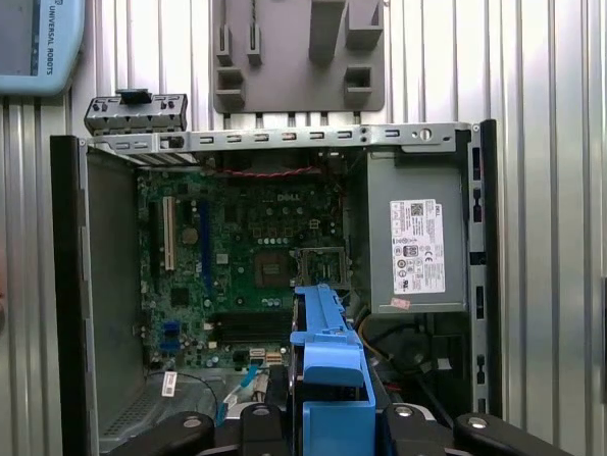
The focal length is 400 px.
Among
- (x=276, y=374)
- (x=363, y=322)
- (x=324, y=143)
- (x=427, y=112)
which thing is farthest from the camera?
(x=427, y=112)

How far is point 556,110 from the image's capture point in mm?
493

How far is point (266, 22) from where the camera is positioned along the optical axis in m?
0.49

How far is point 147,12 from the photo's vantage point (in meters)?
0.49

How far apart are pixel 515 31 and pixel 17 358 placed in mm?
741

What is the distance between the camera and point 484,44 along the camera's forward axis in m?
0.49

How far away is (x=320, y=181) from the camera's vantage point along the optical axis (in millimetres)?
472

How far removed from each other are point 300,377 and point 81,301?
0.895ft

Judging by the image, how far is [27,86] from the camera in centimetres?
45.9

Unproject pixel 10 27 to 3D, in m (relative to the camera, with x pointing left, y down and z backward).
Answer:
(0.342, -0.235, -0.462)

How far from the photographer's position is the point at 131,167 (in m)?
0.46

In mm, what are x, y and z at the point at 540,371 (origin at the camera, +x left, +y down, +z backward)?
(-290, 177, -494)

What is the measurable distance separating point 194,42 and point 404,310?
0.40m

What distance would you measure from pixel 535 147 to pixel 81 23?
0.56 meters

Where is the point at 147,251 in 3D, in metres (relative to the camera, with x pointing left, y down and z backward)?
(0.185, 0.028, -0.475)

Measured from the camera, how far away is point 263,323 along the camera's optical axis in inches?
18.55

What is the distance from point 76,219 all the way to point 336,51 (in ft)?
1.14

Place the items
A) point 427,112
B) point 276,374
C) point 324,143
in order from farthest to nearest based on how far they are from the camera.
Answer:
point 427,112
point 324,143
point 276,374

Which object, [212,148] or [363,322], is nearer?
[212,148]

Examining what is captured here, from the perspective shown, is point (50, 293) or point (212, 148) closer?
point (212, 148)

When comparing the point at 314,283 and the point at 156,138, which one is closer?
the point at 156,138

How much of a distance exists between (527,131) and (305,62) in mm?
284

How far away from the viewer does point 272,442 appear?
3.69 inches
